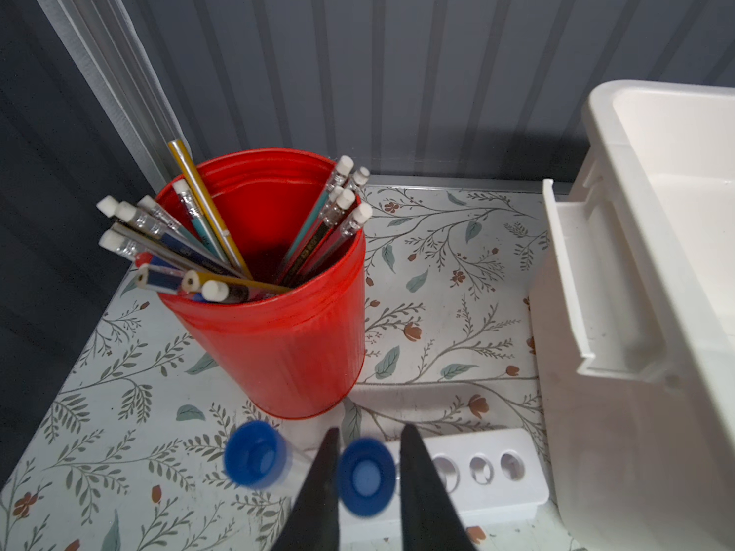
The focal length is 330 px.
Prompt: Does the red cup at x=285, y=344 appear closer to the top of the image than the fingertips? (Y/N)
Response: Y.

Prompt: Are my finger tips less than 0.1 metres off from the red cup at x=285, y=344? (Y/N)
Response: Y

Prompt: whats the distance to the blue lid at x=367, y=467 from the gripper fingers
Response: The blue lid at x=367, y=467 is 0.5 centimetres away.

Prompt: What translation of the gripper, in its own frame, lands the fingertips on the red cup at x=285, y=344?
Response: Shift 3.9 centimetres left, 2.1 centimetres down and 6.6 centimetres forward.

